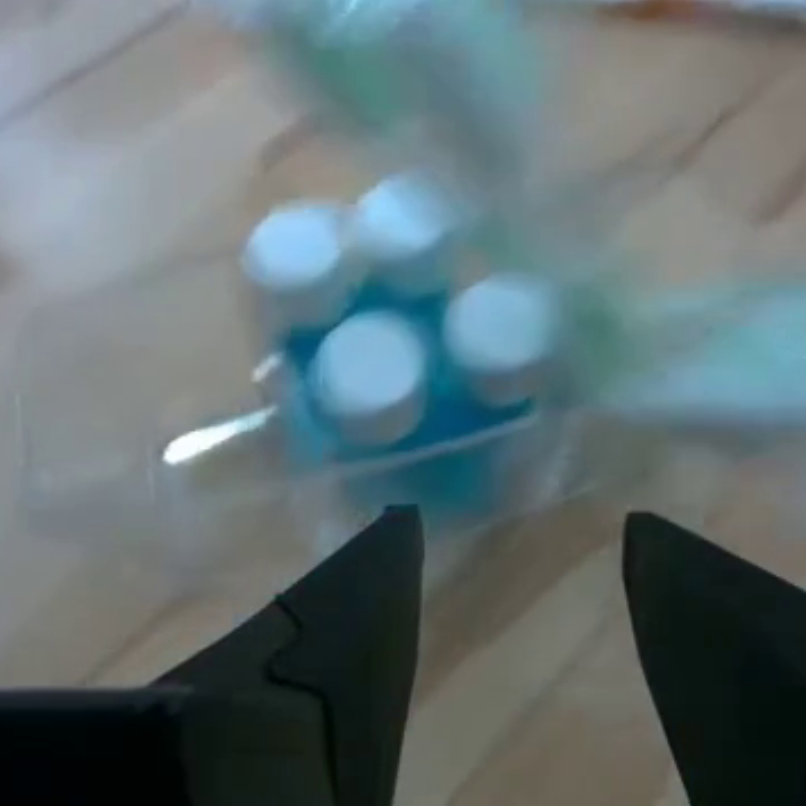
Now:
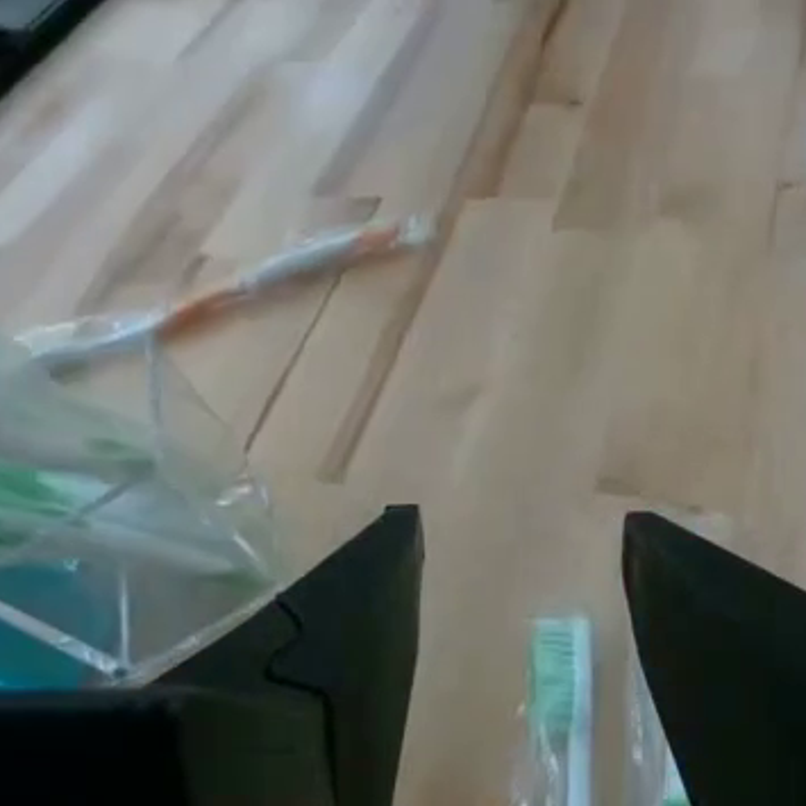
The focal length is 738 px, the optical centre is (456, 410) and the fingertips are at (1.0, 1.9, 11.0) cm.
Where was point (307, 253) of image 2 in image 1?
[798, 4]
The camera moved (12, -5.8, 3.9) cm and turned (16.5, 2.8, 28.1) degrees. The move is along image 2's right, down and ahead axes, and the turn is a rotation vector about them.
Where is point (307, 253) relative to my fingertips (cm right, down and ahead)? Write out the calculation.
In image 1: (798, 4)
Lens distortion: small
Corrected for the turn = (798, 4) rotated by (-16.5, -2.8, -28.1) degrees = (566, 160)
Disparity in x = 566 - 307 = 259 px
Pixels from centre = 566 - 456 = 110 px
Depth = (focal length × move right - pixels from centre × move ahead) / disparity = (738 × 12 - 110 × 3.9) / 259 = (8856 - 429) / 259 = 8427 / 259 = 32.5 cm
Right of the camera = (x - centre x) × depth / focal length = (307 - 456) × 32.5 / 738 = -6.6 cm
Down from the camera = (y - centre y) × depth / focal length = (253 - 410) × 32.5 / 738 = -6.9 cm
Offset = (right, down, depth) - fingertips = (-6.6, -6.9, 32.5) - (1.0, 1.9, 11.0) = (-7.6, -8.8, 21.5) cm
Would the fingertips close on that exact spot? no
